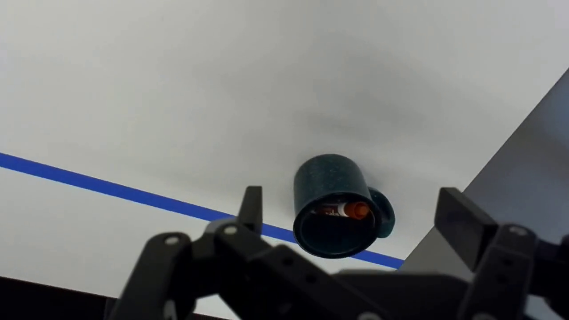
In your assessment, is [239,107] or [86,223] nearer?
[239,107]

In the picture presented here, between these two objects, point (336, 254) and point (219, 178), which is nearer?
point (336, 254)

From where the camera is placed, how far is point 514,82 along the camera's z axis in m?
0.38

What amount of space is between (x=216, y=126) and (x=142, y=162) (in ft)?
0.38

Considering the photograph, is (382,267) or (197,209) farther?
(382,267)

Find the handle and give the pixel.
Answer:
(386, 214)

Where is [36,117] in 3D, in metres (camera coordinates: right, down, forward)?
(-0.301, -0.053, 0.394)

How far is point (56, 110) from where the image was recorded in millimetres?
389

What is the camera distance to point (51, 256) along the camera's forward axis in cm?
52.3

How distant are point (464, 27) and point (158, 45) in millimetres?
329

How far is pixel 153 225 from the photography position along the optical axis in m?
0.49

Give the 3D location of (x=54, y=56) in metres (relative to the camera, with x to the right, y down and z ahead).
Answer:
(-0.252, -0.114, 0.355)

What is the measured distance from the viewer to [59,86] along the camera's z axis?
14.74 inches

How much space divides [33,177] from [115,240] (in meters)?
0.14

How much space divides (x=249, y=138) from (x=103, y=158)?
0.637 feet

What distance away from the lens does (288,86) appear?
38.0 centimetres

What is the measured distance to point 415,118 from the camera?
406mm

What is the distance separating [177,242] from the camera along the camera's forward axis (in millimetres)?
106
